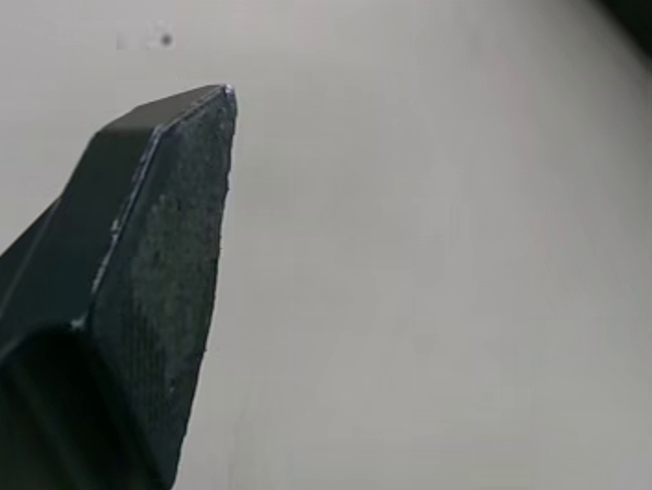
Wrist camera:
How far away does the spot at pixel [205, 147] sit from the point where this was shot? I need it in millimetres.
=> about 86 millimetres
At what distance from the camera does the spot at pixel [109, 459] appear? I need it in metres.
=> about 0.069 metres
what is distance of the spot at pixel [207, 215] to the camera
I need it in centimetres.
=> about 8.7 centimetres
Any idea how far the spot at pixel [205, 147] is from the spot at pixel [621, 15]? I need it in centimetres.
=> about 18.0 centimetres
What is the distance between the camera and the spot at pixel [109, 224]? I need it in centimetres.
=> about 6.4 centimetres
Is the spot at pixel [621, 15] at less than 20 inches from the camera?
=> yes
